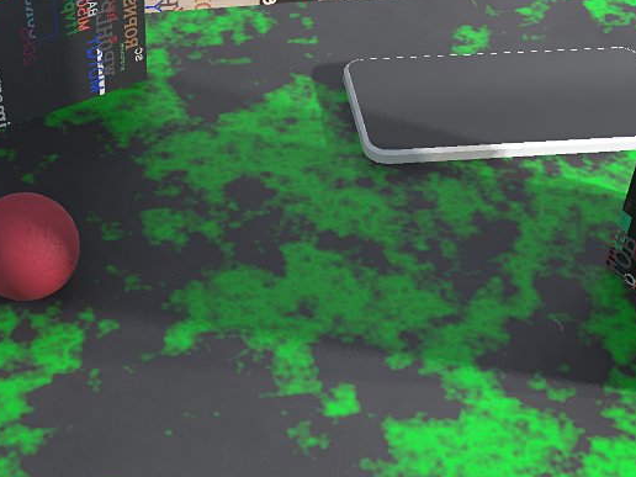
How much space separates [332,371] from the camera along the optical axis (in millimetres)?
491

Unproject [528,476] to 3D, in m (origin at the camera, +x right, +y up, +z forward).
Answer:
(0.076, -0.086, 0.462)

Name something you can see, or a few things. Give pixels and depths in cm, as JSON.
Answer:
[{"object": "phone", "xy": [501, 104], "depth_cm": 60.8}, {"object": "ball", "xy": [25, 247], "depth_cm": 47.9}]

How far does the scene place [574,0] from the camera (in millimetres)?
694

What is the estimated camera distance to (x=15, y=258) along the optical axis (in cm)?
47.9

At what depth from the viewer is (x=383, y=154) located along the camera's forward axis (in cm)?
57.8

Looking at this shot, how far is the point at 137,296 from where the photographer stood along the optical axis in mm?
514

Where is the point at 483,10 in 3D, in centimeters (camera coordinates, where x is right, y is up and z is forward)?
(8.9, 12.2, 68.2)

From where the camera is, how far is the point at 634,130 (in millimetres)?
600

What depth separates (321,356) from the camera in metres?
0.496

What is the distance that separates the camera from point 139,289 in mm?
517

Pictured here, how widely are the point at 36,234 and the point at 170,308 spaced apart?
64mm
